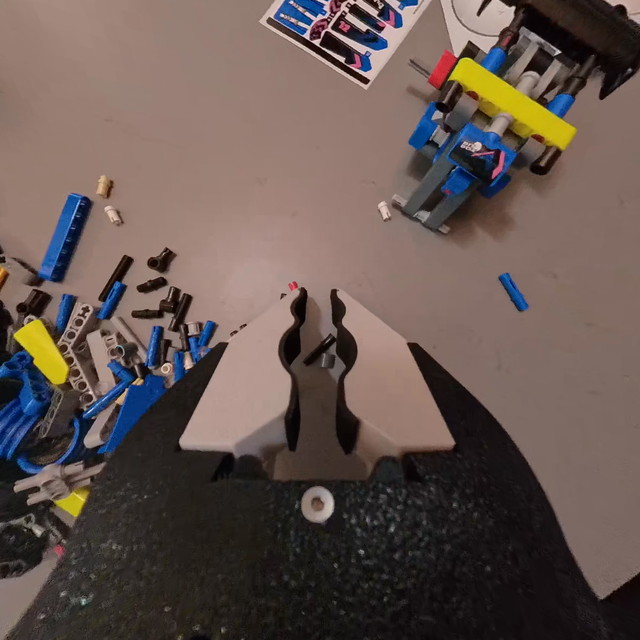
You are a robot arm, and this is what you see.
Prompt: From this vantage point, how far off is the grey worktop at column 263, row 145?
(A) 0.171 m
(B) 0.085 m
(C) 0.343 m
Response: (A) 0.171 m

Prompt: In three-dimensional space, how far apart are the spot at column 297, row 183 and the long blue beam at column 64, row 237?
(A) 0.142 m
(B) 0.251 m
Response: (A) 0.142 m

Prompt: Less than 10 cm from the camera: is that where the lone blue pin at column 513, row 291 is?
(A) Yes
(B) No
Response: (B) No

